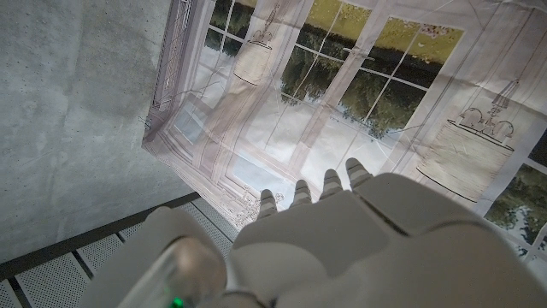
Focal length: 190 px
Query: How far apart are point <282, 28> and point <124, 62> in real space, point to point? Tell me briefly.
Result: Approximately 69.9 cm.
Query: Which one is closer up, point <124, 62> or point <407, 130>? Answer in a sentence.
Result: Point <407, 130> is nearer.
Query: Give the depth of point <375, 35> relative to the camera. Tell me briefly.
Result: Maybe 46.2 cm.
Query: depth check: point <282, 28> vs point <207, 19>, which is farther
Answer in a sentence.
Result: Point <207, 19> is the more distant one.
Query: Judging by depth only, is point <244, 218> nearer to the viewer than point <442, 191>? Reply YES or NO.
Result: NO
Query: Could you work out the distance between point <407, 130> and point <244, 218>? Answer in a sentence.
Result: That's roughly 50.4 cm.
